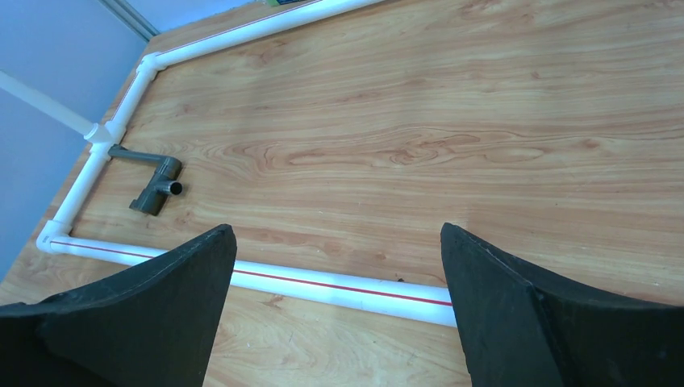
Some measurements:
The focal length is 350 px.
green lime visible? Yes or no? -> No.
Quick one: depth of the faucet (inches)? -> Approximately 18.7 inches.
Tell me how far into the scene the point at [405, 104] sits, measured from the camera. I need it in inches. -> Approximately 14.3 inches.
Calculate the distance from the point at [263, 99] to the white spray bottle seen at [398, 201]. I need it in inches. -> I don't see any white spray bottle in this image.
